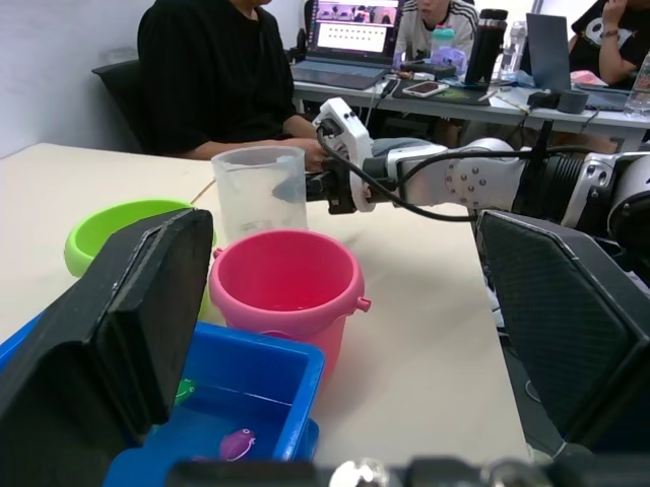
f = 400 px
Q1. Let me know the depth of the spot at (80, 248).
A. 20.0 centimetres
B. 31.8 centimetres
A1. B.

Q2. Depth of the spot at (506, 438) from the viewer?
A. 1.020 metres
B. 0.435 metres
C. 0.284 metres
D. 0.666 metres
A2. C.

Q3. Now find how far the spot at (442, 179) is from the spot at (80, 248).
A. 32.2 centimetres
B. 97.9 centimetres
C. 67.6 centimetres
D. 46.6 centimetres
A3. A.

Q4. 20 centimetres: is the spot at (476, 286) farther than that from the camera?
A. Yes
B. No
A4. A.

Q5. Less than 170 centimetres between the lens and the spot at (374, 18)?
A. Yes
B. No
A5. A.

